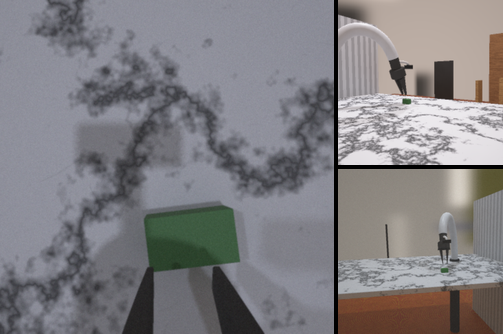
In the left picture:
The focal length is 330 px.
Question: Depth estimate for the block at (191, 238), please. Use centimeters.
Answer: It's 16.7 cm away.

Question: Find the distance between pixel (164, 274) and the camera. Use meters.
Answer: The camera is 0.193 m from pixel (164, 274).

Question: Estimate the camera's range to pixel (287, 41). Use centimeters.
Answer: That's 20.1 cm.

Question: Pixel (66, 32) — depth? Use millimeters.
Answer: About 200 mm from the camera.

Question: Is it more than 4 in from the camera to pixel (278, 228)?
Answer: Yes

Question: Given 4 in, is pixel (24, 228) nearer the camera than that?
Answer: No

